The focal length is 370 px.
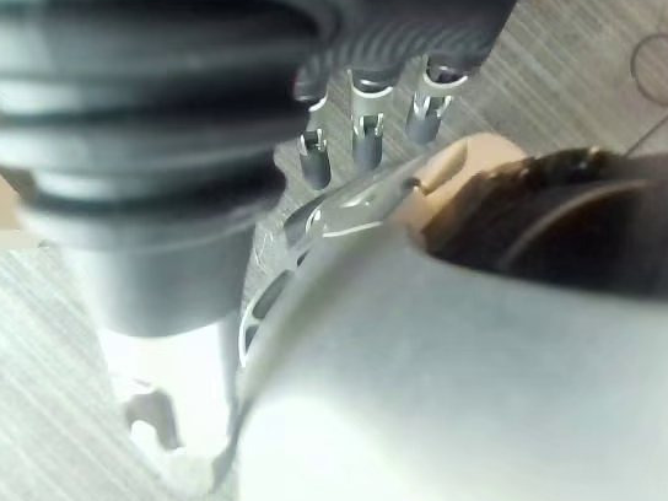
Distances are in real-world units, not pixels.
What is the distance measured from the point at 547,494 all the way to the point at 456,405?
0.027 m

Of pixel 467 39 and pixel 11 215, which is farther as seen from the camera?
pixel 11 215

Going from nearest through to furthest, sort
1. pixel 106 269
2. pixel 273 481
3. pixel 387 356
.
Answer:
pixel 106 269, pixel 273 481, pixel 387 356

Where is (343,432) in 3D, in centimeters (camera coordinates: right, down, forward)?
(0.2, 4.8, 9.8)

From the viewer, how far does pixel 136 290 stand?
59 millimetres

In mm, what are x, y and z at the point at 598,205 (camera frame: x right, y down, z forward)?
(91, -15, 132)

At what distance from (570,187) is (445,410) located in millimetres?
73

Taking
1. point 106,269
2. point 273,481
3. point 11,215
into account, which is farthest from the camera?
point 11,215

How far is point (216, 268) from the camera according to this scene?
62 millimetres

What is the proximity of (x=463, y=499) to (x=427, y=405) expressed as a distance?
0.071 ft

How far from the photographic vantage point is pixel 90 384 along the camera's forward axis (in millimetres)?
636

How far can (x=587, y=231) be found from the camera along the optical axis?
132 millimetres

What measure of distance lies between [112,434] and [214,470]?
0.734 meters

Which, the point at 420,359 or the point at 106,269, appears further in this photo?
the point at 420,359

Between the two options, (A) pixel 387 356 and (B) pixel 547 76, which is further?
(B) pixel 547 76

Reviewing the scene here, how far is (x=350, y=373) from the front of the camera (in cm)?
10.4

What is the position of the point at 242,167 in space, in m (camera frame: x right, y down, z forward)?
(-0.015, -0.013, 0.059)

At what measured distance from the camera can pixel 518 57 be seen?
526 millimetres

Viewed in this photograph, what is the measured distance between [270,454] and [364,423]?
2.8 cm

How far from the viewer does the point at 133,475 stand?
0.651m

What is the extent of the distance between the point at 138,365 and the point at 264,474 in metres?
0.037

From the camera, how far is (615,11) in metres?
0.511

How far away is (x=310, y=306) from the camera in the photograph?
0.112 meters
